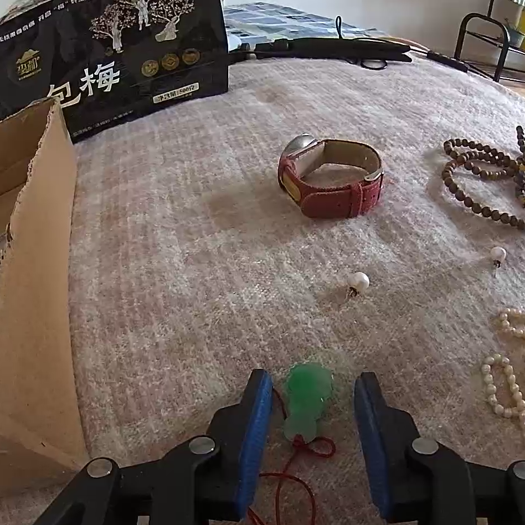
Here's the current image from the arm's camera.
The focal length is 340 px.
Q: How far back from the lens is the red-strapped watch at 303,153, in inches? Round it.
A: 7 inches
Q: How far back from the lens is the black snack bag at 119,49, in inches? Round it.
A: 8 inches
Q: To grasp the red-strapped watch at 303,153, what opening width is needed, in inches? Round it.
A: 2 inches
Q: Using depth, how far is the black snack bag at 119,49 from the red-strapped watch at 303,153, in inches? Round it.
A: 9 inches
